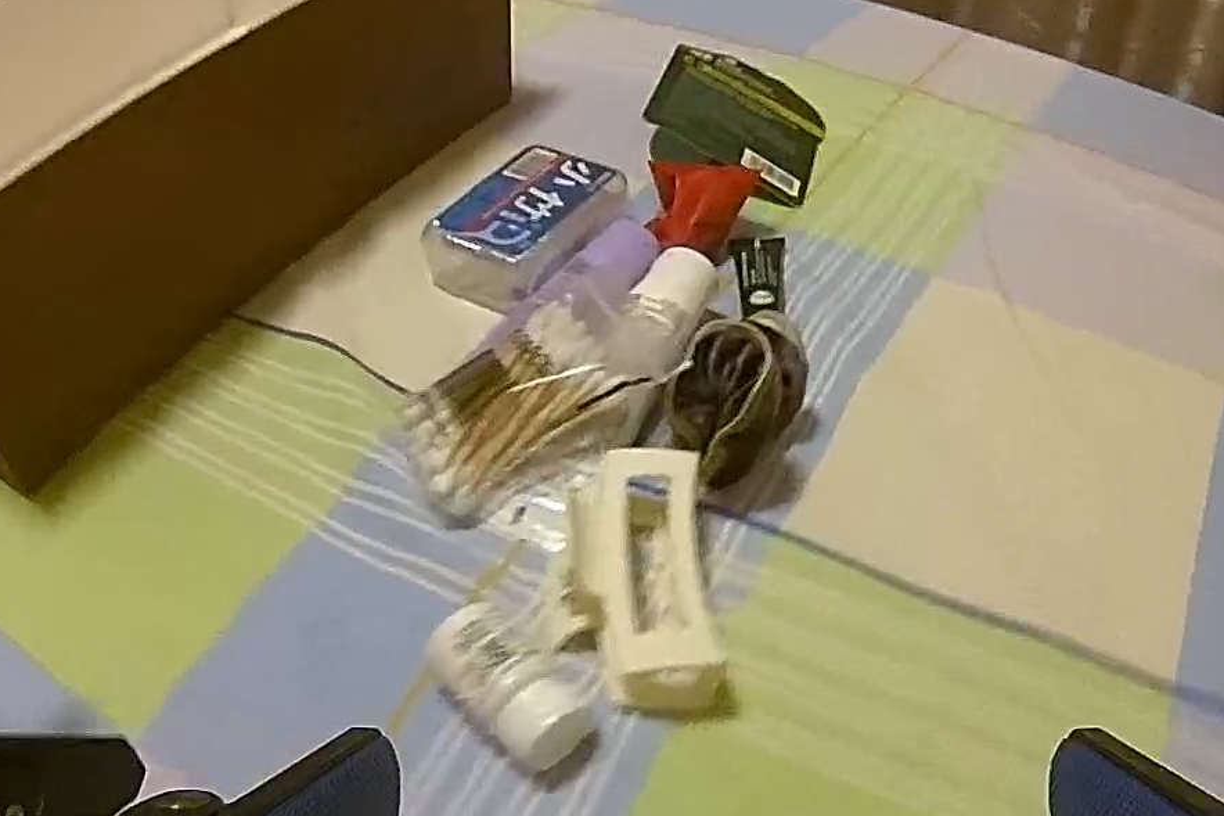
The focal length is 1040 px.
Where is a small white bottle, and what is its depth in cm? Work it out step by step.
Pixel: (506, 690)
Opposite edges: (442, 621), (571, 750)
Apparent span = √((571 - 442)² + (750 - 621)²) = 182 px
Actual span ≈ 5.3 cm
Depth = focal length · actual span / apparent span = 1040 · 5.3 / 182 = 30.3 cm
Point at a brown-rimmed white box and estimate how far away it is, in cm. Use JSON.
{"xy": [21, 208], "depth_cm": 28.7}
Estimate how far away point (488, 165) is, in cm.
49.8
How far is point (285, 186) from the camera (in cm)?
41.1
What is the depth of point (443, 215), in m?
0.421
